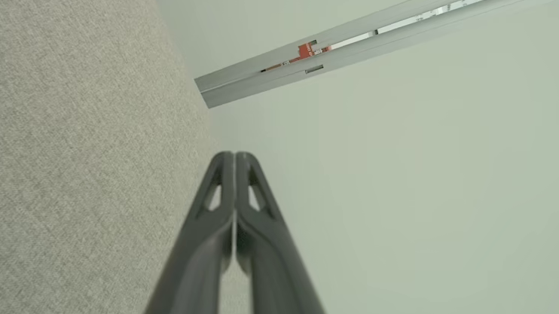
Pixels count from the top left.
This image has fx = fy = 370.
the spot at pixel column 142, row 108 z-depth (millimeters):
274
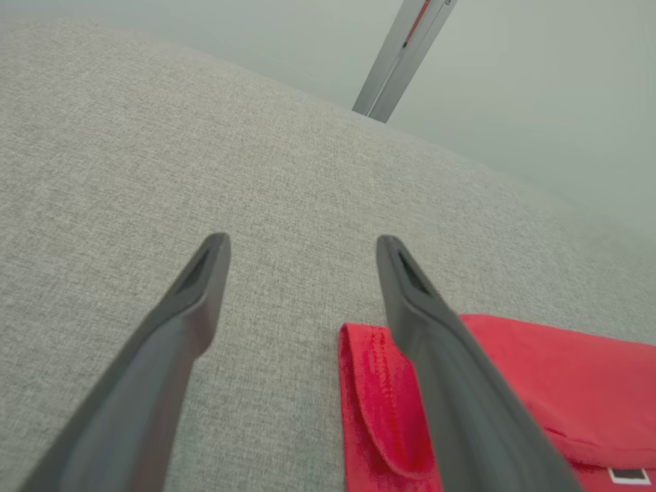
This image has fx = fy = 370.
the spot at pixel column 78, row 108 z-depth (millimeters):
214
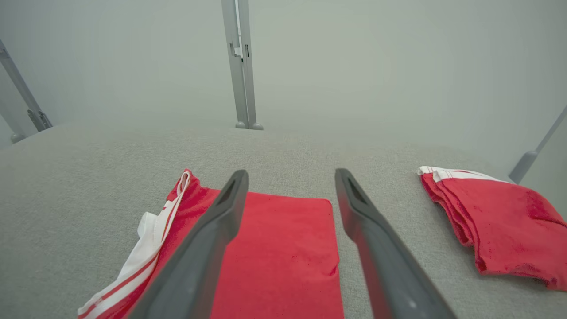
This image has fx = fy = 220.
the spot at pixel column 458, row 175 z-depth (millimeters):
311
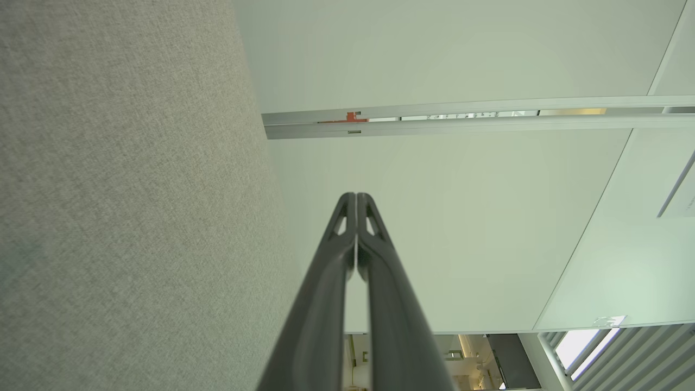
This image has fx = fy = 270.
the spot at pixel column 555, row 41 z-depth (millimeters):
564
